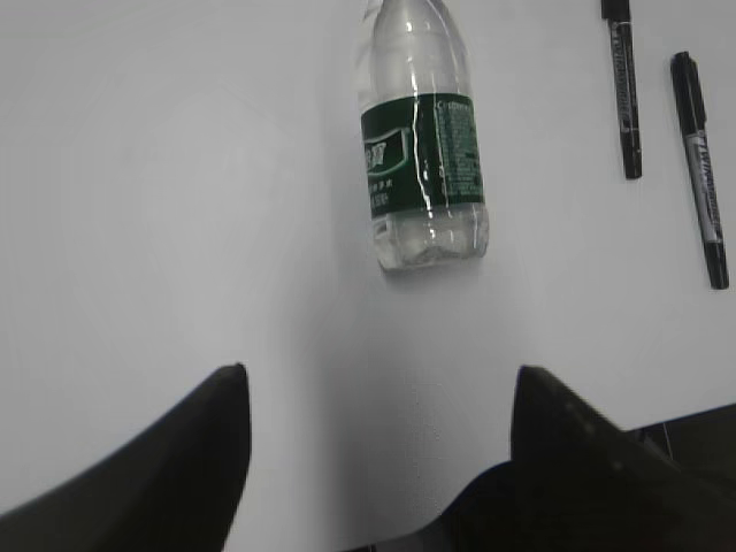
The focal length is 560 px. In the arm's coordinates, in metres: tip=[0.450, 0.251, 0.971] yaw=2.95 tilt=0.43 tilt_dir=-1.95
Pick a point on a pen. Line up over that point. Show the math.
Pen: pixel (691, 106)
Going straight down, the gripper lands at: (344, 339)
Offset right in the image: about 0.202 m
Offset up in the image: about 0.136 m
Image right, in the arm's axes = (cos(yaw), sin(yaw)) = (cos(2.95), sin(2.95)) = (-0.982, 0.190)
Image up, in the arm's axes = (-sin(yaw), cos(yaw)) = (-0.190, -0.982)
Move = offset right * image right + offset up * image up = 0.202 * (-0.982, 0.190) + 0.136 * (-0.190, -0.982) = (-0.224, -0.095) m
Target = tip + move = (0.450, 0.251) + (-0.224, -0.095) = (0.226, 0.156) m
Length of the move = sqrt((-0.224)^2 + (-0.095)^2) = 0.243 m
Lined up before moving (within 0.02 m)? 0.243 >= 0.02, so no
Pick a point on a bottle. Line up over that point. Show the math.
Bottle: pixel (422, 163)
Going straight down, the gripper lands at: (344, 339)
Offset right in the image: about 0.033 m
Offset up in the image: about 0.087 m
Image right, in the arm's axes = (cos(yaw), sin(yaw)) = (cos(2.95), sin(2.95)) = (-0.982, 0.190)
Image up, in the arm's axes = (-sin(yaw), cos(yaw)) = (-0.190, -0.982)
Move = offset right * image right + offset up * image up = 0.033 * (-0.982, 0.190) + 0.087 * (-0.190, -0.982) = (-0.049, -0.079) m
Target = tip + move = (0.450, 0.251) + (-0.049, -0.079) = (0.401, 0.172) m
Length of the move = sqrt((-0.049)^2 + (-0.079)^2) = 0.093 m
Lined up before moving (within 0.02 m)? 0.093 >= 0.02, so no
